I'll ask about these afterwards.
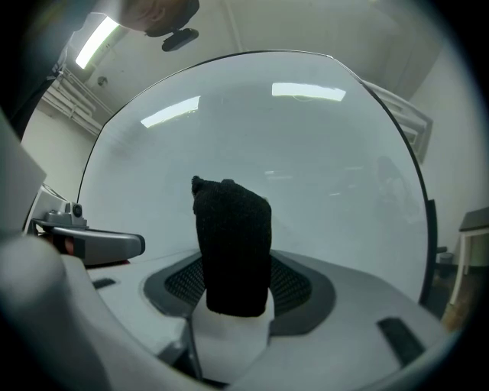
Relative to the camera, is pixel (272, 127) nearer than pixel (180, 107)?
Yes.
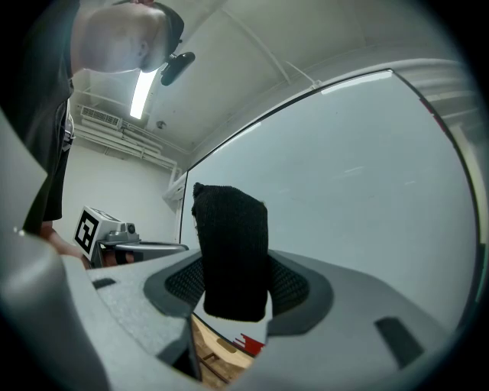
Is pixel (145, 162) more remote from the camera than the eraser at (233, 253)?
Yes.
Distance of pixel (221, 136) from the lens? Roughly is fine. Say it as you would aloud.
One hundred eighty-five centimetres.
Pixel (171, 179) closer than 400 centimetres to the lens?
Yes.
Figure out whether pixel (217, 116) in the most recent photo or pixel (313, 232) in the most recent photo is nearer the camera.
Pixel (313, 232) in the most recent photo.
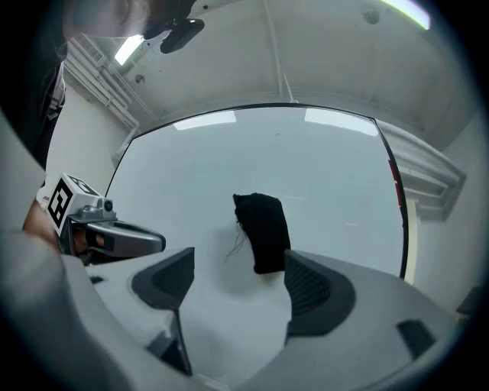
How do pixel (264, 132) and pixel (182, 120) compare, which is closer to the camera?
Pixel (264, 132).
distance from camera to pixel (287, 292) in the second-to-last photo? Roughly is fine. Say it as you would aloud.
Seven centimetres.
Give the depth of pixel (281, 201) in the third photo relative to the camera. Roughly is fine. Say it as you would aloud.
Twenty-two centimetres.
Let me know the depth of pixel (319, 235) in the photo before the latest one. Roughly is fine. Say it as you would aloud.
Twenty-two centimetres.
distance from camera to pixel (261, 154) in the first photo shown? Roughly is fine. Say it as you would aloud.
Fifteen centimetres.
